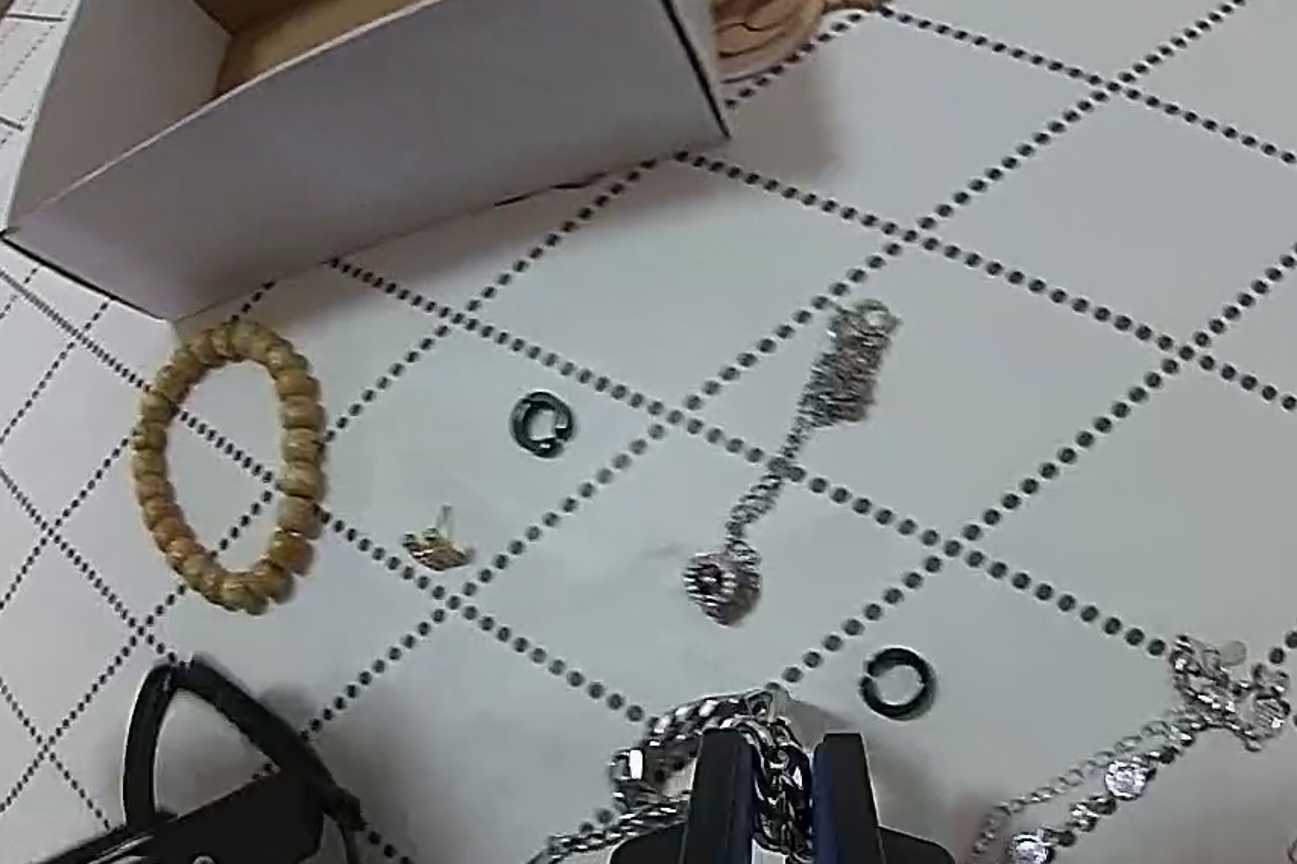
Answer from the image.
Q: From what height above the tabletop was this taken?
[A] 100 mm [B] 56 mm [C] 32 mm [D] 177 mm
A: [D]
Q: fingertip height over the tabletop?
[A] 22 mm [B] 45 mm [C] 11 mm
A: [B]
